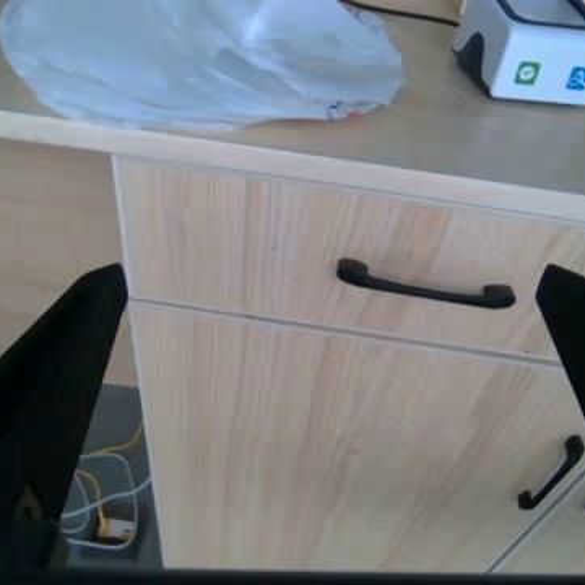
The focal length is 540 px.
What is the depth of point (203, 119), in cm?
34.8
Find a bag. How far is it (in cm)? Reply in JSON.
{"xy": [199, 65], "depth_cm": 32.9}
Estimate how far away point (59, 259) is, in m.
1.130
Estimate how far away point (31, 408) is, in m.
0.084
